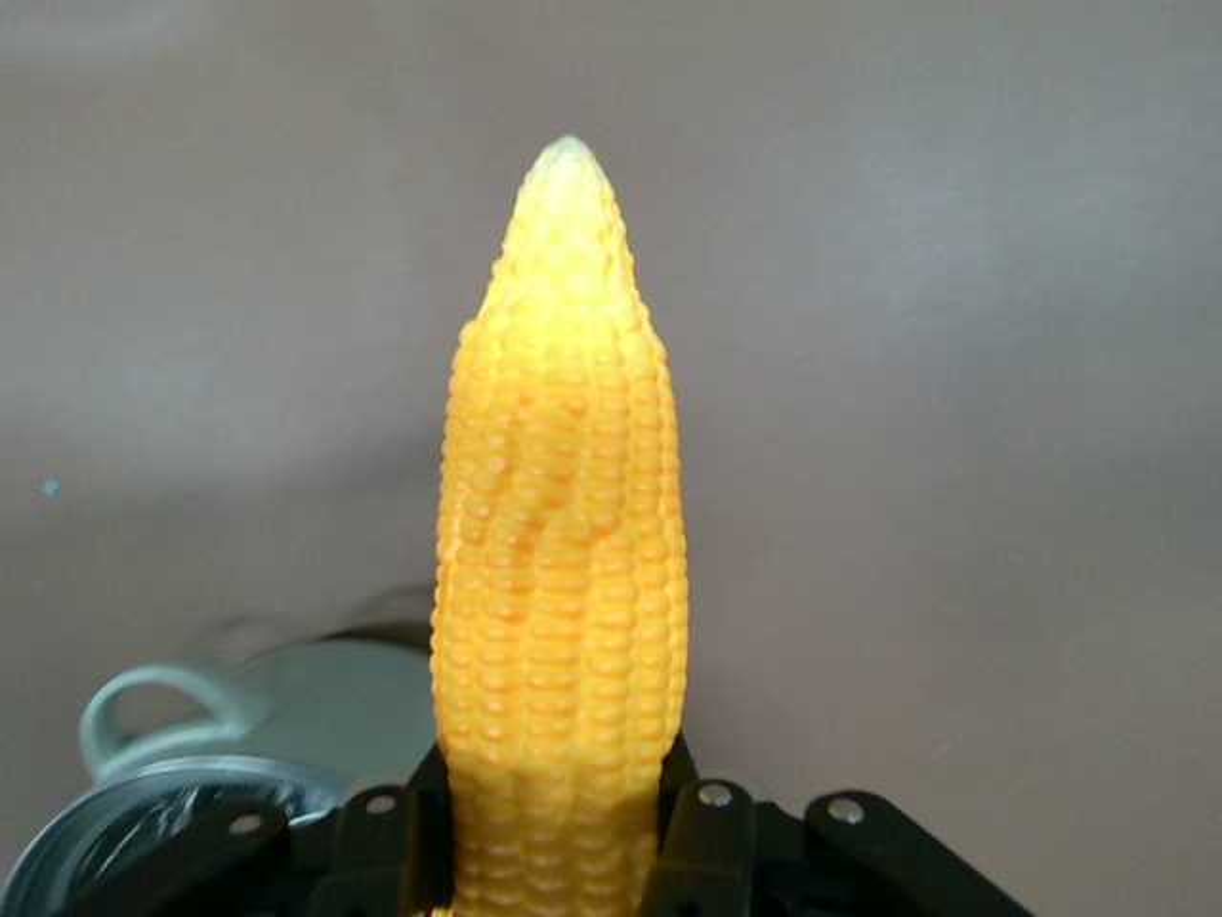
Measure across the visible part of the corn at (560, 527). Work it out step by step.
Real span ~ 4.1 cm
Edges: (438, 527), (682, 527)
Span in pixels = 682 - 438 = 244 px
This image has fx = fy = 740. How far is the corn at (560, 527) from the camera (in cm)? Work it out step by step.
Depth = focal length * real span / span in pixels = 740 * 4.1 / 244 = 12.4 cm
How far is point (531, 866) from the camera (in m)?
0.118
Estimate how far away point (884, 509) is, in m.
0.377
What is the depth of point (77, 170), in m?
0.387
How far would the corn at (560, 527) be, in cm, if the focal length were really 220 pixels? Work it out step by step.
Depth = focal length * real span / span in pixels = 220 * 4.1 / 244 = 3.7 cm
